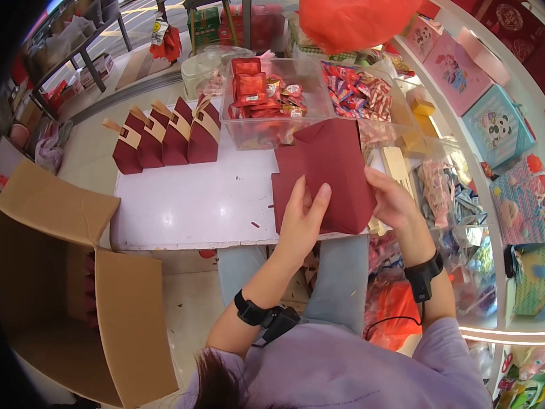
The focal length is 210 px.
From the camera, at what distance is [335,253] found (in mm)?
539

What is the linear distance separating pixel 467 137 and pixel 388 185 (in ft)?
1.97

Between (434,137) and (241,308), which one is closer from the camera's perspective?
(241,308)

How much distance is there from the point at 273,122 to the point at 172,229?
374 millimetres

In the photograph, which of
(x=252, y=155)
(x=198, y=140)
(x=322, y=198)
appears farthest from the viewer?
(x=252, y=155)

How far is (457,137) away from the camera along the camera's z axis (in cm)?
53.9

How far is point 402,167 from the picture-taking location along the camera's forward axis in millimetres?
535

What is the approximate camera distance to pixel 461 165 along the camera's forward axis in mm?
568

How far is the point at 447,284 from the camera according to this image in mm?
255

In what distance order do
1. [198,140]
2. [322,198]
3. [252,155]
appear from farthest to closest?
[252,155] > [198,140] > [322,198]

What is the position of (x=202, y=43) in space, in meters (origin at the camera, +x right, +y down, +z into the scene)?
(-0.712, -1.500, 1.458)

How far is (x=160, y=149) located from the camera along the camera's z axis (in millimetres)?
479

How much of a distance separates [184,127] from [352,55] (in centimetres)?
90.1

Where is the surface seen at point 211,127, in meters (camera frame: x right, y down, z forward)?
(-0.167, -0.205, 0.519)

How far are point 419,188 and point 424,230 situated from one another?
342mm

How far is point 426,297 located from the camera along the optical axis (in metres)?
0.25

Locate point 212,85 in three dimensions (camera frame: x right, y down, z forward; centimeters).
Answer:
(-31.3, -58.1, 88.9)

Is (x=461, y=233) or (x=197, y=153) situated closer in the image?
(x=197, y=153)

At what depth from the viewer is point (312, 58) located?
828mm

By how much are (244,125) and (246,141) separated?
0.152 feet

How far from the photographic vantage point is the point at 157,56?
47.26 inches

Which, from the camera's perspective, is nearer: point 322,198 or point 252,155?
point 322,198

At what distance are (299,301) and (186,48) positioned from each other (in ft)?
9.30
